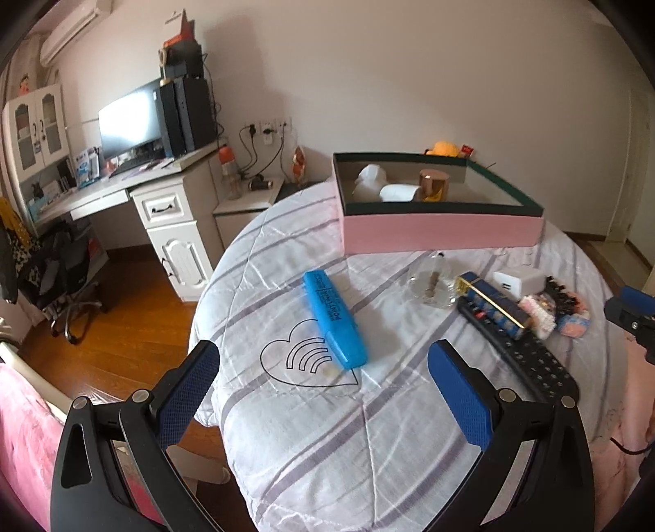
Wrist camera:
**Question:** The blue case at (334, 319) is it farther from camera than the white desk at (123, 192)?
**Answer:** No.

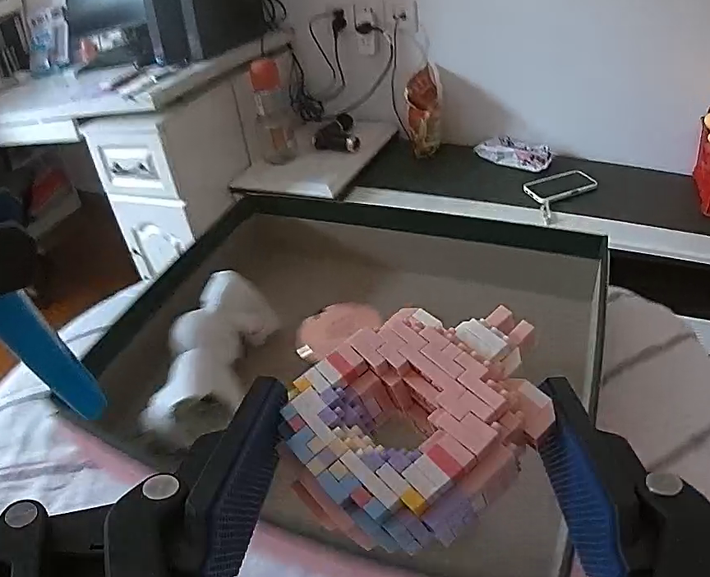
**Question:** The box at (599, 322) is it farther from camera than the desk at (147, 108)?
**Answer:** No.

